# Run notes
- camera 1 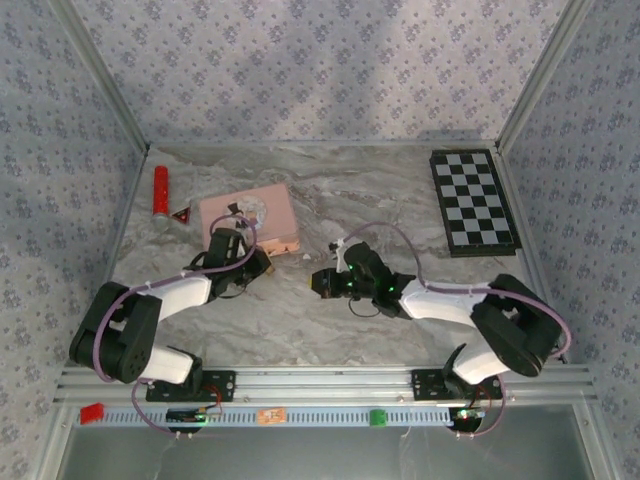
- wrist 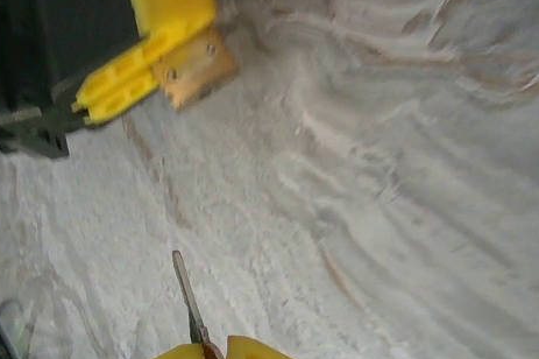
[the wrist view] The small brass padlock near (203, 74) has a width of 2 centimeters.
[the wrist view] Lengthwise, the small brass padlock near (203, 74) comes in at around 3 centimeters.
